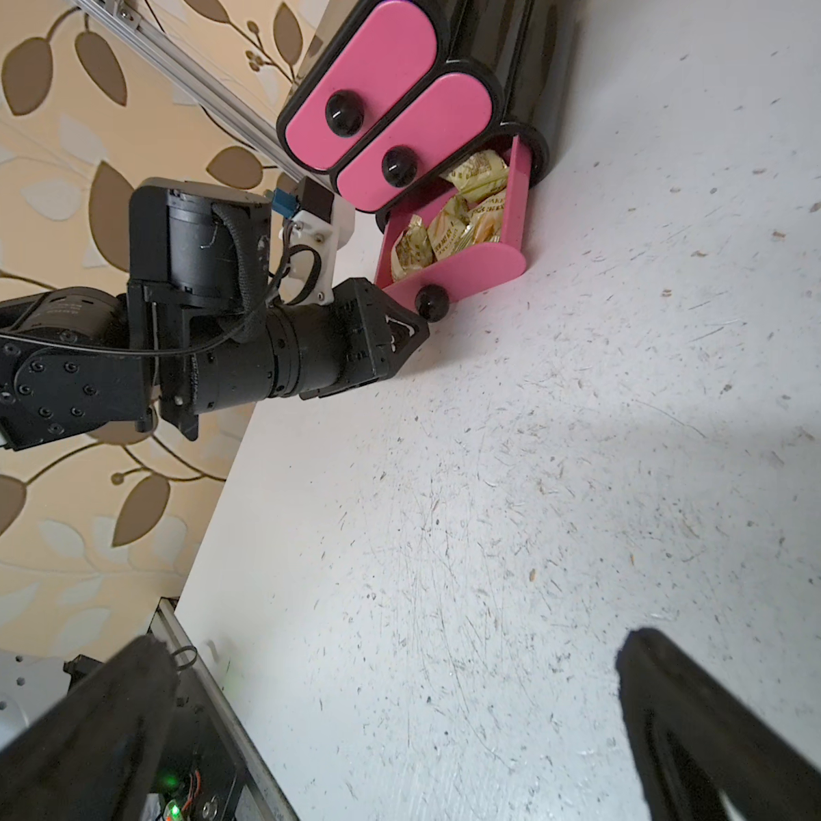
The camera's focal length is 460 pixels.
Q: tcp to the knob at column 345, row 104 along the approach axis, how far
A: About 0.355 m.
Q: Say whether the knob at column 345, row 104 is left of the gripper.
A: Yes.
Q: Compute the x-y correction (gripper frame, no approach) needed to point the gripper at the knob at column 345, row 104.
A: 0.035 m left, 0.122 m up.
